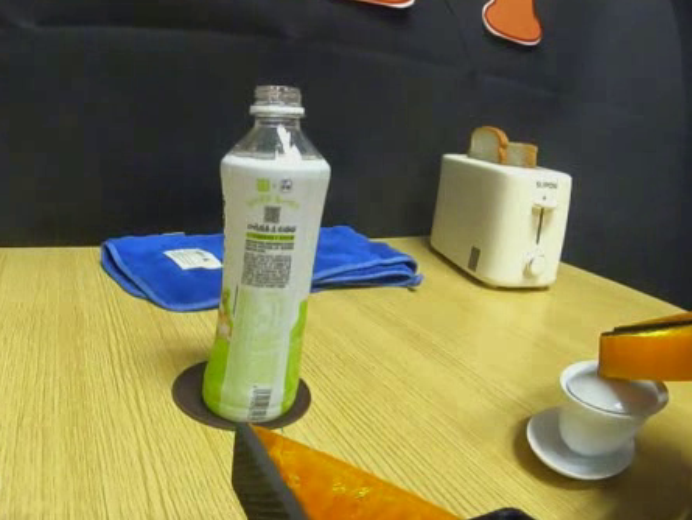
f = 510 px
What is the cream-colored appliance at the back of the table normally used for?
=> It is normally used for toasting slices of bread.
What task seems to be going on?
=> The gripper seems to be reaching for or handling the small white cup on the right side of the table.
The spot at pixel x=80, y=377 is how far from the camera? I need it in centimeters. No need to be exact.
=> ~31 centimeters
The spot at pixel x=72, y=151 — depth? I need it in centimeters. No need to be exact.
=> ~55 centimeters
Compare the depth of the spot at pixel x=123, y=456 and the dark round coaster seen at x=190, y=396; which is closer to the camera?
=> the spot at pixel x=123, y=456
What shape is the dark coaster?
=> Round and flat
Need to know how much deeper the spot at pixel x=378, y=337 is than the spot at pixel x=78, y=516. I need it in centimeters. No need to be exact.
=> ~29 centimeters
